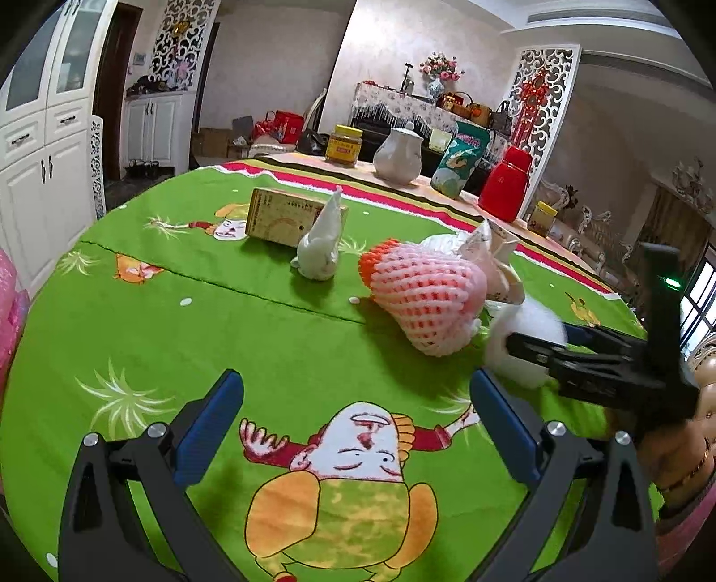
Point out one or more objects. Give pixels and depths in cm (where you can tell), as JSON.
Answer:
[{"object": "pink foam net", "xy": [425, 296]}, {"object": "tan box", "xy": [282, 217], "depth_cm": 26.4}]

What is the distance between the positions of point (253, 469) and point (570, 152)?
13.530ft

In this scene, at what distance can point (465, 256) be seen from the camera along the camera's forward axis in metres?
0.225

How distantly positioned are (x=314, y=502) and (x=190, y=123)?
3451 millimetres

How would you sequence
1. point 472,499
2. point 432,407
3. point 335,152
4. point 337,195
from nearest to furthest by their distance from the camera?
point 472,499 → point 432,407 → point 337,195 → point 335,152

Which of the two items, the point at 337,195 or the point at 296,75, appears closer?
the point at 337,195

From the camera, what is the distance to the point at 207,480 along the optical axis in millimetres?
102

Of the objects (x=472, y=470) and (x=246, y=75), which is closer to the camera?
(x=472, y=470)

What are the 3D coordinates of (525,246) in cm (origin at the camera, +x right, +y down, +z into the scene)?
(41.9, -12.1, 59.1)

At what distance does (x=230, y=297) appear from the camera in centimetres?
21.0

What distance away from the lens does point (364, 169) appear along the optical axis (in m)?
0.719

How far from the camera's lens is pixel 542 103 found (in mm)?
1633

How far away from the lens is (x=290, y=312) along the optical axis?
21.6cm

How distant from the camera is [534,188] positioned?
6.293 ft

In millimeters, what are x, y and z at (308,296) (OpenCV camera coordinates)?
(-43, 1, 238)

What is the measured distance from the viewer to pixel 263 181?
1.428 ft

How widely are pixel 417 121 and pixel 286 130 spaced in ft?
4.047

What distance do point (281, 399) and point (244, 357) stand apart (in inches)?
1.56
